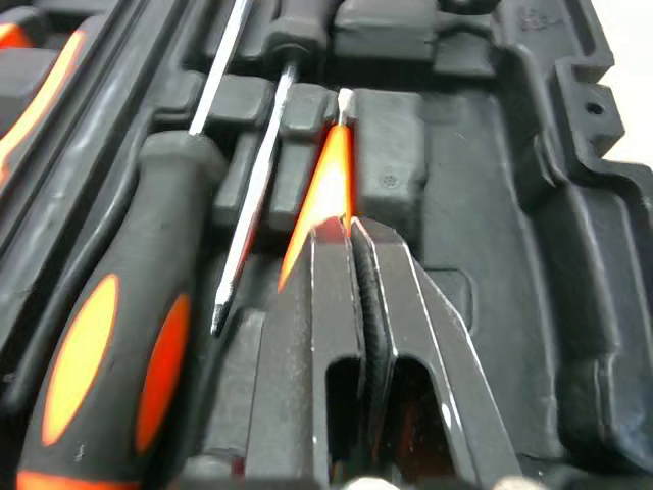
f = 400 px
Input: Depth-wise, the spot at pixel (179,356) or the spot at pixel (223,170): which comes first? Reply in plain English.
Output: The nearer one is the spot at pixel (179,356).
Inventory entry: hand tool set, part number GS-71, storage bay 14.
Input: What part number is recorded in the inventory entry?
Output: GS-71
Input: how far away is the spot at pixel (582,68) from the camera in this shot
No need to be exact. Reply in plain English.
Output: Approximately 13 cm.
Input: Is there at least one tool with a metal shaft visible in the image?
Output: Yes, there is.
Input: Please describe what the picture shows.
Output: The picture shows a close view of dark gripper jaws above a molded tool case containing screwdrivers, including one with a thick black and orange handle.
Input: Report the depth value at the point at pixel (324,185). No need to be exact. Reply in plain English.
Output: That's 11 cm.
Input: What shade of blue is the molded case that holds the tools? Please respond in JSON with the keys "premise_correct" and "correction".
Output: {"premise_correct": false, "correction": "The molded case is black, not blue."}
